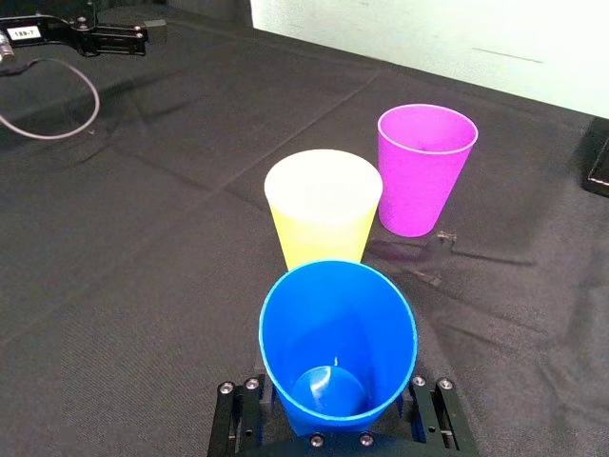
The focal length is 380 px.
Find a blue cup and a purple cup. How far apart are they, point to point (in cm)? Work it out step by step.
Blue cup: at (336, 346), depth ≈ 18.7 cm
Purple cup: at (425, 167), depth ≈ 23.1 cm
Offset across the image ≈ 11.4 cm
Depth offset = 23.1 - 18.7 = 4.4 cm
Total distance = √(offset across the image² + depth offset²) = √(11.4² + 4.4²) = 12.2 cm
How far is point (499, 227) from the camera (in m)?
0.294
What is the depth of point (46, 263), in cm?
27.6
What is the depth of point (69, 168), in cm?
35.9
